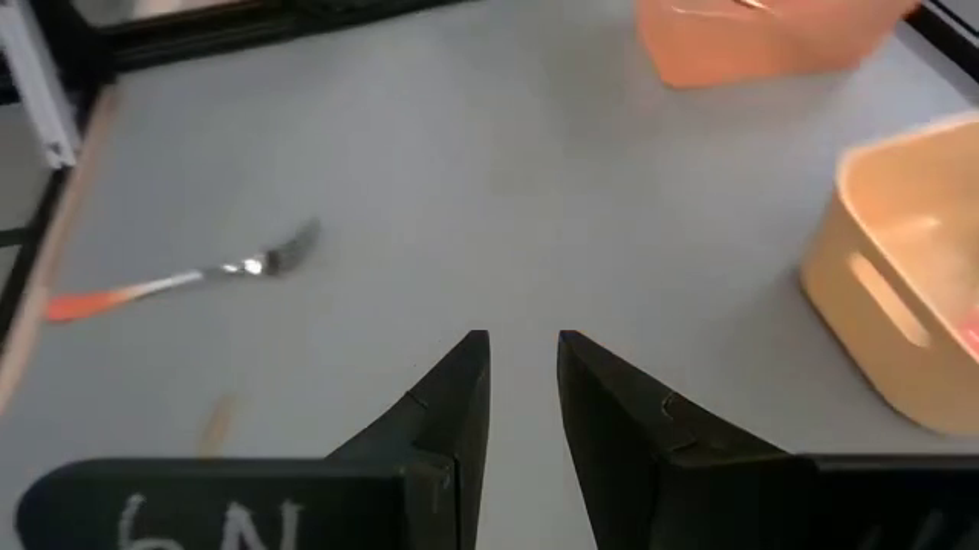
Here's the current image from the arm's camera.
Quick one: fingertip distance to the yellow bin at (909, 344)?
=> Estimated at 21.2cm.
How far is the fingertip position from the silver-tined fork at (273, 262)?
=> roughly 28.9cm
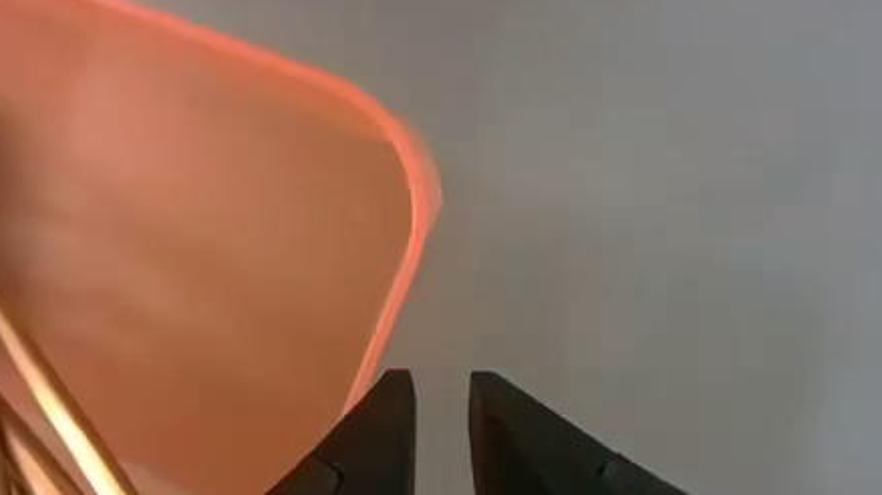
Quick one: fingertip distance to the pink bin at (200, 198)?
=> Estimated at 7.9cm.
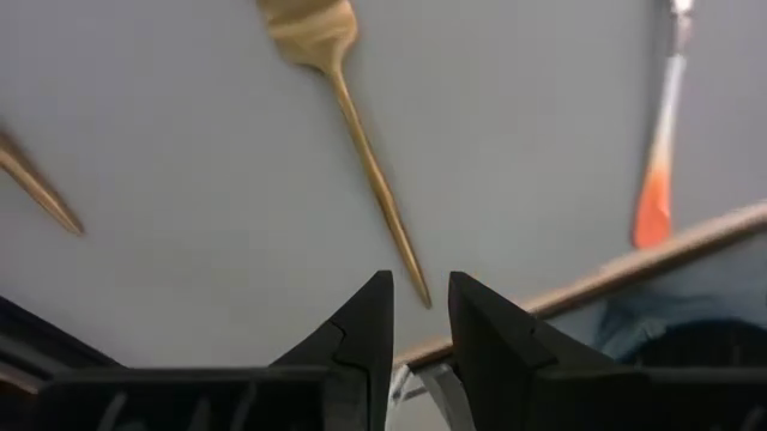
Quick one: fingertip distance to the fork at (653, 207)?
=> Estimated at 15.0cm.
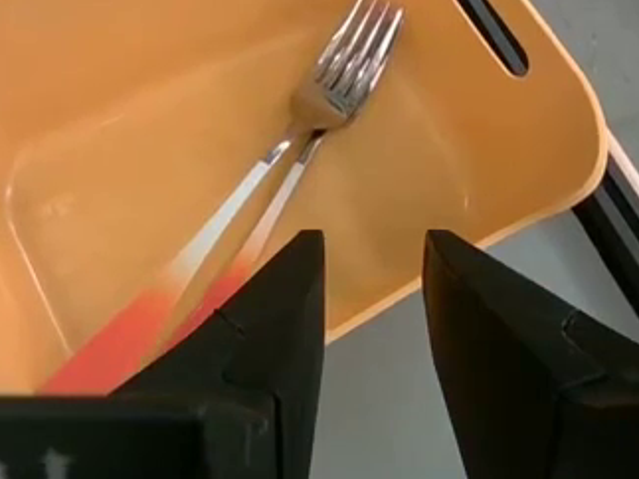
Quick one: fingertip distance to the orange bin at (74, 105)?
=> Estimated at 18.4cm.
